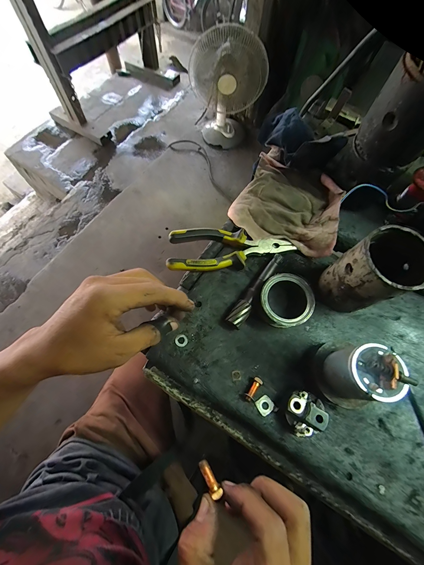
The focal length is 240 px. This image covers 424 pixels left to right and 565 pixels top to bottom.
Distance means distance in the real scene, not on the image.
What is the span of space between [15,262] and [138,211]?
3.024 feet

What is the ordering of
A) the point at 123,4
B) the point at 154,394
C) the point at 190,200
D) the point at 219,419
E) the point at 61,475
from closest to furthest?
the point at 219,419
the point at 61,475
the point at 154,394
the point at 190,200
the point at 123,4

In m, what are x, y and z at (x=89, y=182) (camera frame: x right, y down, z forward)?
(-0.964, -0.791, 1.876)

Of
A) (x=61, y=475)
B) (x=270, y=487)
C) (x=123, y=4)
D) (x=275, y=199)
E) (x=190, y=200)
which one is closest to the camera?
(x=270, y=487)

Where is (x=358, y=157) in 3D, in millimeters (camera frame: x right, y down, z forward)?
(188, -162, 308)

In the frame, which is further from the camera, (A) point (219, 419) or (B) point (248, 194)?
(B) point (248, 194)

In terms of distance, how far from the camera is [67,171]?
1.878 meters

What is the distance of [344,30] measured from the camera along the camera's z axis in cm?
124.6

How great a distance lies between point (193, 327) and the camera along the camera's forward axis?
0.977 ft

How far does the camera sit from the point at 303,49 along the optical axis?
137.9 cm

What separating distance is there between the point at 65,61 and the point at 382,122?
2270 mm

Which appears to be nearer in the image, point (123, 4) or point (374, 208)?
point (374, 208)

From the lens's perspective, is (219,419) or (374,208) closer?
(219,419)

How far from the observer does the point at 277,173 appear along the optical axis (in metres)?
0.362

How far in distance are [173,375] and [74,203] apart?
75.01 inches

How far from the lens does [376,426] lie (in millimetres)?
272

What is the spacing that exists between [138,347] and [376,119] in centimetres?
35.0

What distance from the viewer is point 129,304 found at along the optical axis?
0.209 meters

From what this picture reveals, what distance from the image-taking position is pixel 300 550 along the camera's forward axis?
16.6 centimetres

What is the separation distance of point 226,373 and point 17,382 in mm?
206

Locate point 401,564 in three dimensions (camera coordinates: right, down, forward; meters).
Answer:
(0.651, 0.968, 0.819)

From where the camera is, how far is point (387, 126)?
0.259m

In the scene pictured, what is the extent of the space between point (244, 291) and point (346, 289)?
4.66 inches
